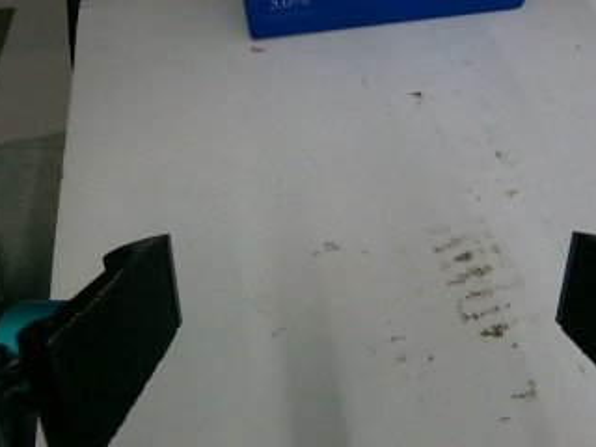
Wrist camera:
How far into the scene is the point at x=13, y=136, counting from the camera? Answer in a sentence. The picture puts the point at x=13, y=136 at a depth of 115.9 cm.
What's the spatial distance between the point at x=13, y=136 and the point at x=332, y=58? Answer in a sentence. The point at x=13, y=136 and the point at x=332, y=58 sit about 116.9 cm from each other.
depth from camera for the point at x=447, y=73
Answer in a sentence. The distance from the camera to the point at x=447, y=73 is 31.3 cm.
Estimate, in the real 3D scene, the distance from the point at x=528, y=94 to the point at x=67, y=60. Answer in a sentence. The distance of the point at x=528, y=94 from the point at x=67, y=60 is about 142.2 cm.
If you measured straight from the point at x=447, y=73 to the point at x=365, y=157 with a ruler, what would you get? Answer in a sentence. The 3D distance between the point at x=447, y=73 and the point at x=365, y=157 comes to 10.9 cm.
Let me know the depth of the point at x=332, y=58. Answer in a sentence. The depth of the point at x=332, y=58 is 32.5 cm.
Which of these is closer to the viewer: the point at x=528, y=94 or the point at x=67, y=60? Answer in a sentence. Looking at the point at x=528, y=94 and the point at x=67, y=60, the camera sits closer to the point at x=528, y=94.
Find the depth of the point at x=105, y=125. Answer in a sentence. The scene depth at the point at x=105, y=125 is 30.0 cm.
